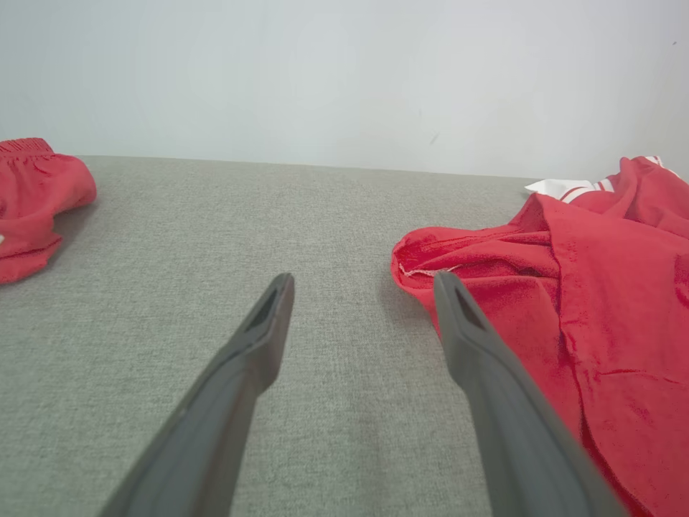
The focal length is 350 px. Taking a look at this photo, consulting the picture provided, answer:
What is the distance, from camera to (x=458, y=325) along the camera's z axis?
0.278 feet

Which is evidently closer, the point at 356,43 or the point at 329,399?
the point at 329,399

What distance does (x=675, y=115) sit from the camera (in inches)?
23.81

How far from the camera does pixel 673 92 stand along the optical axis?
1.907 ft

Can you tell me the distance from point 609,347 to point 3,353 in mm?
328

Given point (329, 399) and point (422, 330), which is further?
point (422, 330)

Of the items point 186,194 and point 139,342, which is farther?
point 186,194

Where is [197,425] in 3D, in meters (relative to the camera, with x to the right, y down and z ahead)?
(-0.026, 0.030, 0.061)

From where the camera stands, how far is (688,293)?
0.22 meters

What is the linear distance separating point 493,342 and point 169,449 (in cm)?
6.9

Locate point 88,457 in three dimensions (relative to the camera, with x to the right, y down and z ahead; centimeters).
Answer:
(-10.7, 8.3, 13.9)

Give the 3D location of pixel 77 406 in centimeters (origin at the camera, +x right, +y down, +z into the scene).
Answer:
(-12.1, 6.7, 15.4)

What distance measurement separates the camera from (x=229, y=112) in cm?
53.4

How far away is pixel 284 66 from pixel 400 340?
1.530 feet

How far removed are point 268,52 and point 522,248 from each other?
1.484ft

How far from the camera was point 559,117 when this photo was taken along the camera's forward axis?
1.927 feet

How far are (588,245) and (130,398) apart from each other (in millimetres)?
289

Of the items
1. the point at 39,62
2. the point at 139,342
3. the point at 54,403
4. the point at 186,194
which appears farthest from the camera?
the point at 39,62

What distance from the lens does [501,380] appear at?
0.07 meters

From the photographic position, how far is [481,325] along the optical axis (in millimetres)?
85

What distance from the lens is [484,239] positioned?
9.64 inches

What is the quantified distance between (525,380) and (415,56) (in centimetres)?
56.1

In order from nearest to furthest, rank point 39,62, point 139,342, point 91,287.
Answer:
point 139,342
point 91,287
point 39,62
